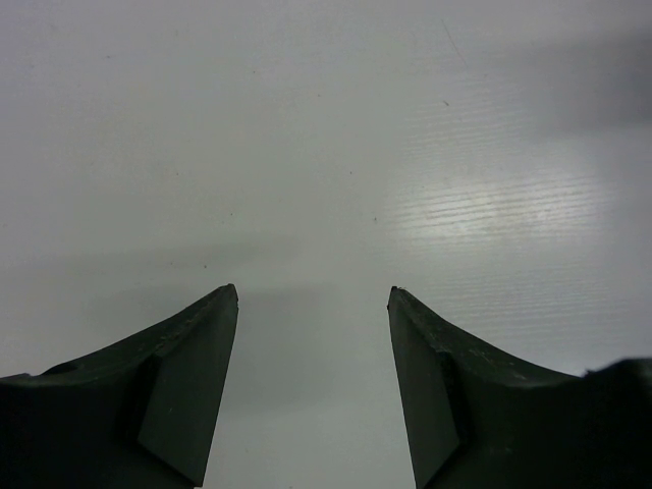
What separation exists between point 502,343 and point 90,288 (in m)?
0.292

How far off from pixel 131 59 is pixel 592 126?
323 millimetres

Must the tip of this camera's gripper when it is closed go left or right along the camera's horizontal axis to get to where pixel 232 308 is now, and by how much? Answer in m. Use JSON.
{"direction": "left", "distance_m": 0.030}

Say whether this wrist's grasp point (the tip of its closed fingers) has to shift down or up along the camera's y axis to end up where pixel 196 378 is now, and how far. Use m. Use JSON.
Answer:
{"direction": "down", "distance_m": 0.017}

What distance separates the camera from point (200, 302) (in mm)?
126

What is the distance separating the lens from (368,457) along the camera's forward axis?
27.5 cm

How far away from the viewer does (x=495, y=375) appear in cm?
6.8

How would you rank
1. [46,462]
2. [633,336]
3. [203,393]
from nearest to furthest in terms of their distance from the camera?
[46,462] → [203,393] → [633,336]

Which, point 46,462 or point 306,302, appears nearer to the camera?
point 46,462

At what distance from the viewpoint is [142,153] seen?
28.1 cm

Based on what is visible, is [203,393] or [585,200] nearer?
[203,393]

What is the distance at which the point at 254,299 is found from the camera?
0.278m

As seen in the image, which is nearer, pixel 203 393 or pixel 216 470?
pixel 203 393

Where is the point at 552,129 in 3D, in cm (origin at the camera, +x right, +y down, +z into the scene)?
(15.1, -7.8, 26.9)

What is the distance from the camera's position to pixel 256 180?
27.8 centimetres

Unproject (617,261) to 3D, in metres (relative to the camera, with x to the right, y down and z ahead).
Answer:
(0.195, 0.011, 0.267)

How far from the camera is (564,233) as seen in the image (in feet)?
0.881

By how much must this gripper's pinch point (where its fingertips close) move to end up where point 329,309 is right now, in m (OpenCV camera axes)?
(0.007, 0.026, 0.127)

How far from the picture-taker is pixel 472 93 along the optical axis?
0.271m

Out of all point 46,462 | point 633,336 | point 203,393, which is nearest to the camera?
point 46,462

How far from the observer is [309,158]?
276mm

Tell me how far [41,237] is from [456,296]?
29.7cm

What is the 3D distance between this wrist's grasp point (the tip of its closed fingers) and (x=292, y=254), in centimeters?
13.0

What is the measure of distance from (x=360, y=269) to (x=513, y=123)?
144mm

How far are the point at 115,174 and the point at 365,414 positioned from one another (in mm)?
243

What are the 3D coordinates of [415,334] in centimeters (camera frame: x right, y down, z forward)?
(2.3, 2.4, 10.6)
